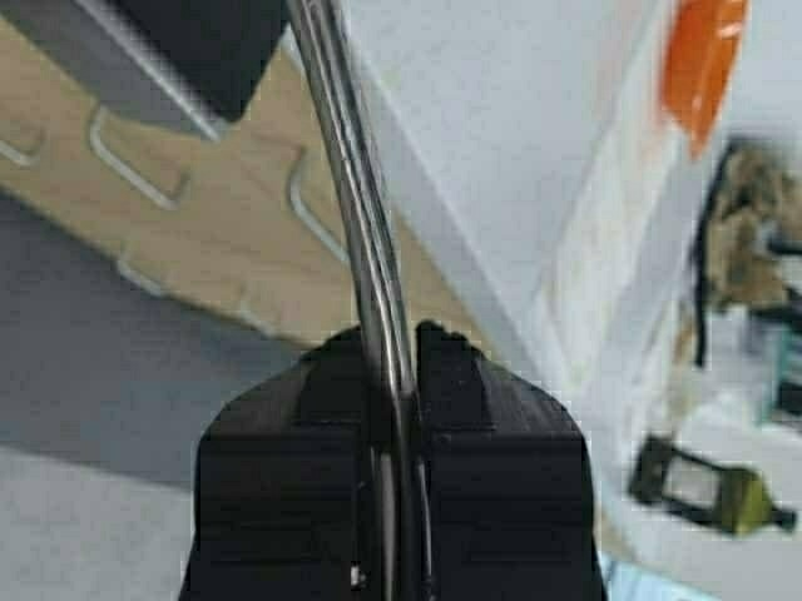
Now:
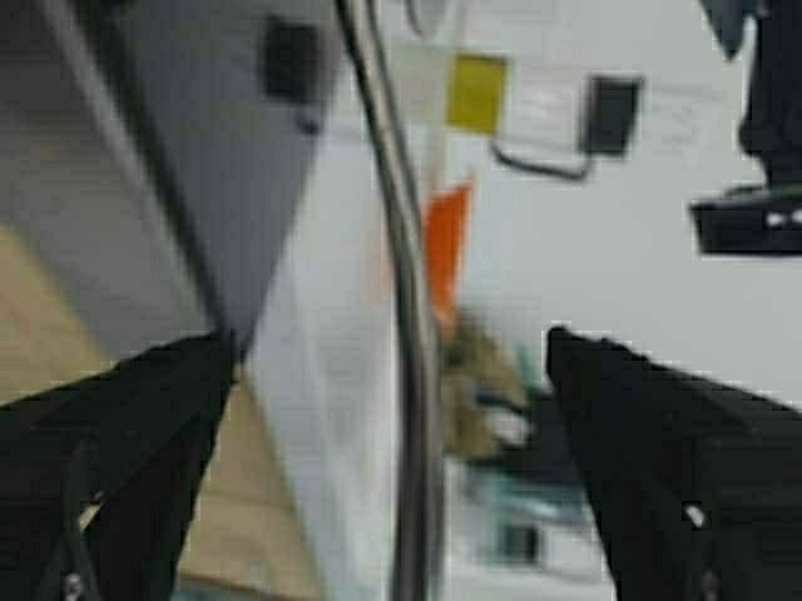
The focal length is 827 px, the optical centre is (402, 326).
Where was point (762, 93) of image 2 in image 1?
out of view
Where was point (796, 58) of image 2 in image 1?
out of view
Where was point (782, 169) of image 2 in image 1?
out of view
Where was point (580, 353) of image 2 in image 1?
on the gripper
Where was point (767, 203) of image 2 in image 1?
out of view
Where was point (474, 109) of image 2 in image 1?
out of view
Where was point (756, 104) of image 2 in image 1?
out of view
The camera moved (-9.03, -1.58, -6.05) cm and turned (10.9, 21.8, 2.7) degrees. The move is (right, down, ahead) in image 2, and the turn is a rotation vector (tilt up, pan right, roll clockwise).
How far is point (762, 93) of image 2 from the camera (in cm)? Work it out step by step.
Same point in image 1: out of view, so can't triangulate
Estimated depth ≈ 37.7 cm
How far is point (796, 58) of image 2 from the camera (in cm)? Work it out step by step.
Same point in image 1: out of view, so can't triangulate
Estimated depth ≈ 36.4 cm
